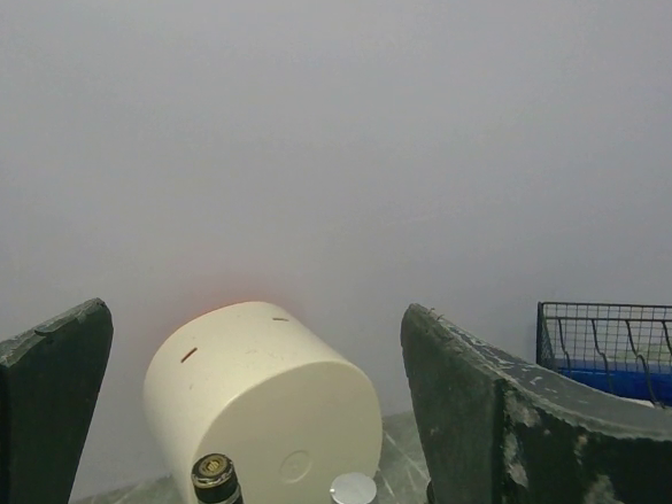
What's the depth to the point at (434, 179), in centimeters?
~68.5 centimeters
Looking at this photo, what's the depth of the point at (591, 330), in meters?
~0.829 meters
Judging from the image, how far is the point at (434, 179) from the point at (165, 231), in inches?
~14.2 inches
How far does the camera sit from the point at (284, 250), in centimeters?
~64.8 centimeters
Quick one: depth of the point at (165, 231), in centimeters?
~59.4 centimeters
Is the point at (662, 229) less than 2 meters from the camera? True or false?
true
